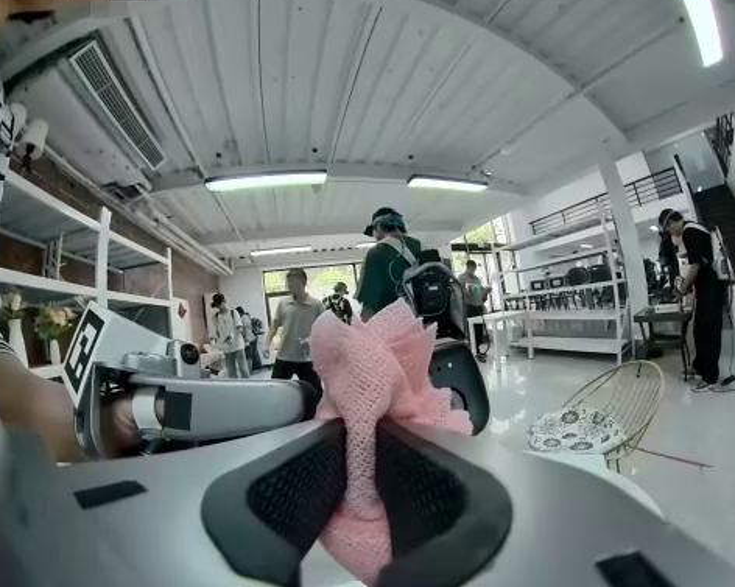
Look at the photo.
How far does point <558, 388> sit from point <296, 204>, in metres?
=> 4.006
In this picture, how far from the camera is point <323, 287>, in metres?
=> 4.300
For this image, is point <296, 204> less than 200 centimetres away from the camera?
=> no
